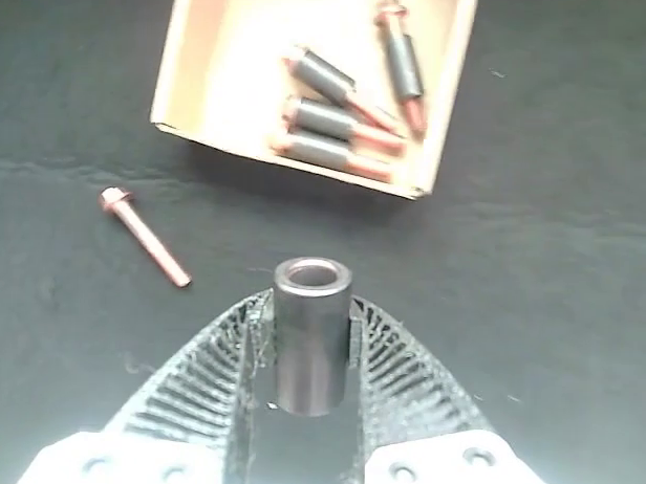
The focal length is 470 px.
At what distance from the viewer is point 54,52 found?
323 millimetres

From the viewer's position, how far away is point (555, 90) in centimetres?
27.1

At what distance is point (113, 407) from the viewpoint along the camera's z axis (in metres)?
0.325

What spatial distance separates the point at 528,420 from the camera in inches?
10.97

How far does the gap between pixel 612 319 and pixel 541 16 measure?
17.6 cm

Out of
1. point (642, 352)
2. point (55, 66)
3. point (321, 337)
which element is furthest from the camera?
point (55, 66)

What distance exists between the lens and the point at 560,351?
27.4 centimetres

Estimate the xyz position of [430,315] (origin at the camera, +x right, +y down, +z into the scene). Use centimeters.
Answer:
(6.5, 4.5, 28.9)

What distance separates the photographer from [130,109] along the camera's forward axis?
0.315 meters

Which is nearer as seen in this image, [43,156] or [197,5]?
[197,5]

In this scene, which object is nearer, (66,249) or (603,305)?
(603,305)

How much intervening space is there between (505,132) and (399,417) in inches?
9.07

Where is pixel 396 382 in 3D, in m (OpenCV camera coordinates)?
(0.015, 0.028, 0.097)

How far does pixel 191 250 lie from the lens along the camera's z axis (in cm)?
31.5

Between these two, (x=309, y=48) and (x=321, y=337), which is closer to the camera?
(x=321, y=337)

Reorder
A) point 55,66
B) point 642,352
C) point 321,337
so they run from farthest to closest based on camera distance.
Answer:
point 55,66
point 642,352
point 321,337

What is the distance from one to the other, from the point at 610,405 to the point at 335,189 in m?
0.199

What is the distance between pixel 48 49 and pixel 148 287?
0.585ft

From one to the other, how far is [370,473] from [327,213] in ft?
0.758

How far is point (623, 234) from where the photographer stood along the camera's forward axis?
0.266 metres

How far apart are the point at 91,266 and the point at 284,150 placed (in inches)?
6.29

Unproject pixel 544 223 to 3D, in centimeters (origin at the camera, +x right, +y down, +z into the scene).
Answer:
(12.7, -1.1, 27.4)

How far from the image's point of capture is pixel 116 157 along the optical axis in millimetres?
317
